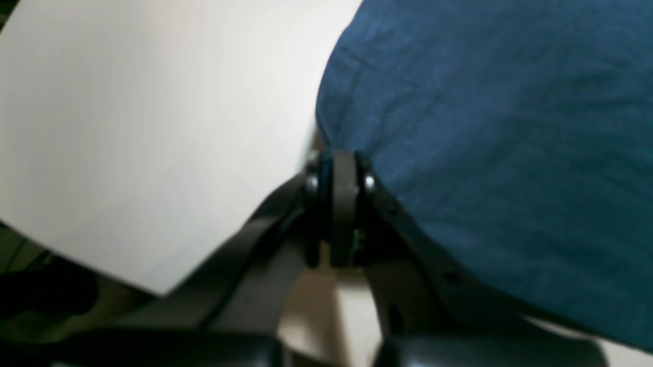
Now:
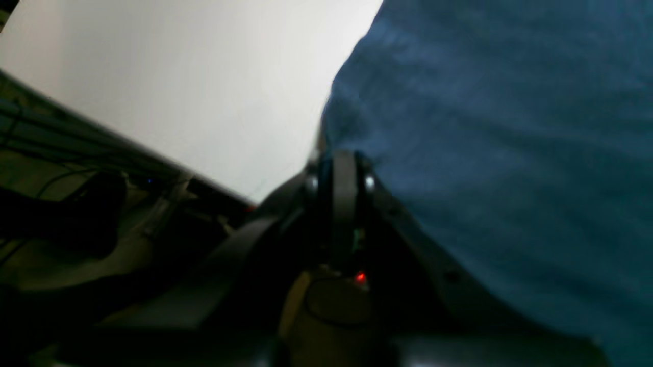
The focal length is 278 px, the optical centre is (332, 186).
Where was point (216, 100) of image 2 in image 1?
[165, 200]
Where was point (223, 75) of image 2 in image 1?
[171, 173]
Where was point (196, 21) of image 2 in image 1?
[142, 116]
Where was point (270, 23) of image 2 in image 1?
[218, 116]
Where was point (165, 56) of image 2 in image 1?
[111, 155]
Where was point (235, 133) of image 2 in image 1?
[185, 237]
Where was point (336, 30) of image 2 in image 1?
[285, 121]
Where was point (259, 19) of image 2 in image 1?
[207, 112]
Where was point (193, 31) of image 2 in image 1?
[139, 127]
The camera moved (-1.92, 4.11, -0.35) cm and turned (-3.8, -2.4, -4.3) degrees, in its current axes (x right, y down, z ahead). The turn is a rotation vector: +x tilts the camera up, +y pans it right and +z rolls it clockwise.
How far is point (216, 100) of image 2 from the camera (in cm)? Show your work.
Match in image 1: (165, 200)
Lens distortion: small
Corrected for the turn = (165, 200) rotated by (3.8, 2.4, 4.3) degrees = (181, 170)
Disparity in y = 170 - 100 = 70 px
Pixels from centre = 170 - 186 = -16 px
Depth = (focal length * move down - pixels from centre * move ahead) / disparity = (278 * 4.11 - (-16) * (-0.35)) / 70 = (1142.58 - 5.6) / 70 = 1136.98 / 70 = 16.2 cm
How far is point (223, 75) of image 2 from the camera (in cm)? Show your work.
Match in image 1: (171, 173)
Lens distortion: small
Corrected for the turn = (171, 173) rotated by (3.8, 2.4, 4.3) degrees = (187, 144)
Disparity in y = 144 - 75 = 69 px
Pixels from centre = 144 - 186 = -42 px
Depth = (focal length * move down - pixels from centre * move ahead) / disparity = (278 * 4.11 - (-42) * (-0.35)) / 69 = (1142.58 - 14.7) / 69 = 1127.88 / 69 = 16.3 cm
